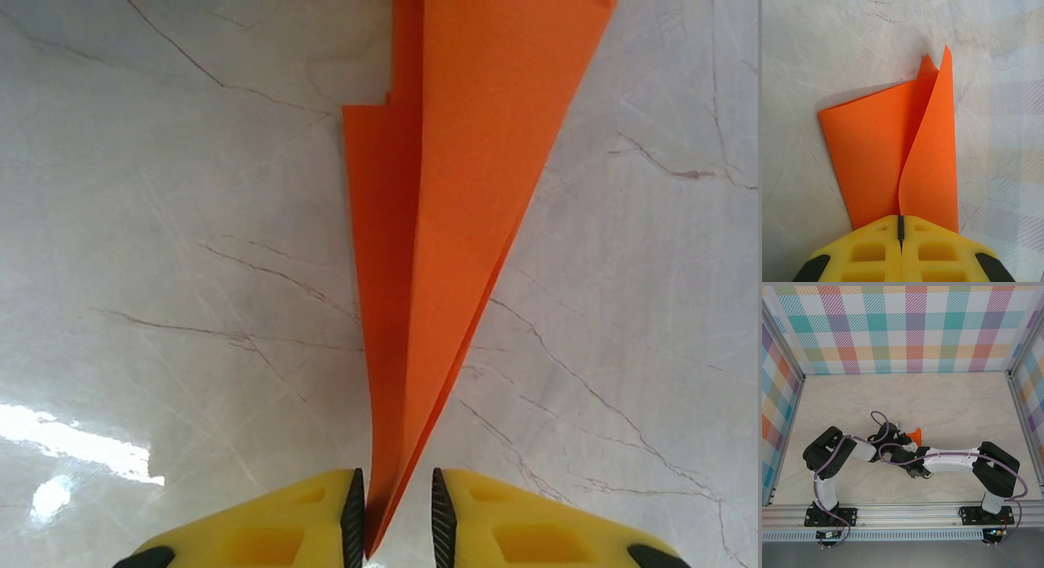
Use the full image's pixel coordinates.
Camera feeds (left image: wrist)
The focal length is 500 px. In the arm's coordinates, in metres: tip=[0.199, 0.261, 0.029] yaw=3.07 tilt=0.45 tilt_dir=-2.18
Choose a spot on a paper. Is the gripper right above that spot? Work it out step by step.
Paper: pixel (460, 191)
Where the gripper would land: (393, 485)
Gap right in the image ~ 0.016 m
Gap up in the image ~ 0.057 m
Image right, in the arm's axes = (cos(yaw), sin(yaw)) = (cos(3.07), sin(3.07)) = (-0.997, 0.072)
Image up, in the arm's axes = (-sin(yaw), cos(yaw)) = (-0.072, -0.997)
Move = gap right * image right + gap up * image up = 0.016 * (-0.997, 0.072) + 0.057 * (-0.072, -0.997) = (-0.020, -0.056) m
Goal = tip + move = (0.199, 0.261) + (-0.020, -0.056) = (0.179, 0.205) m
Distance to move = sqrt((-0.020)**2 + (-0.056)**2) = 0.059 m
Lined up (within 0.02 m)? 0.059 >= 0.02, so no
